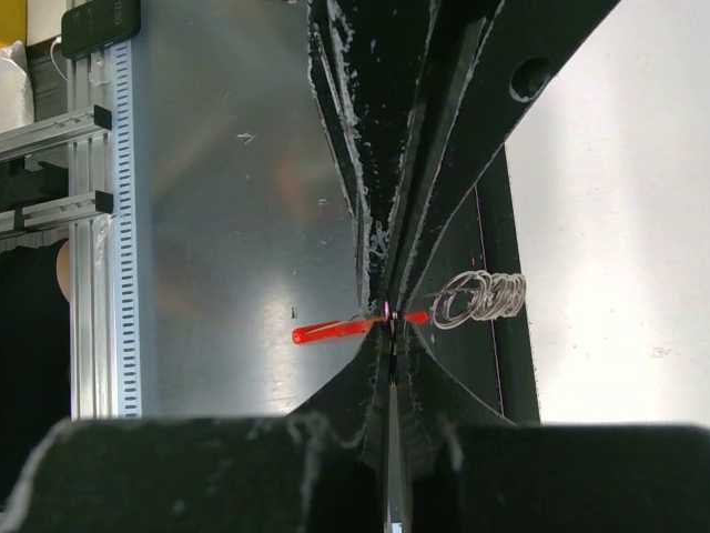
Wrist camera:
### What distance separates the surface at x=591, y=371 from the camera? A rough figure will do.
17 inches

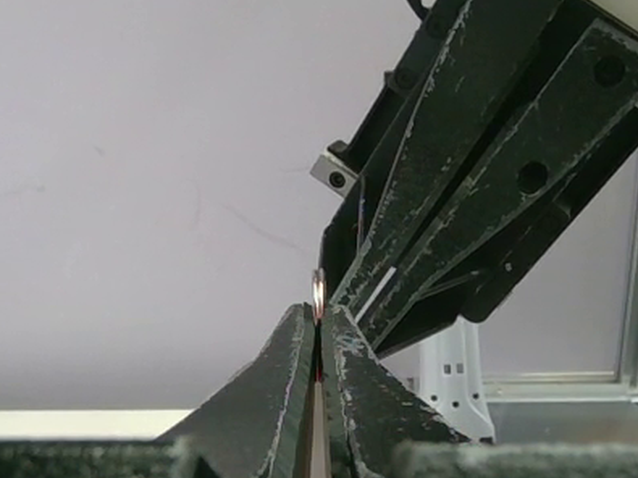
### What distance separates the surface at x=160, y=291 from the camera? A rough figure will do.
35 inches

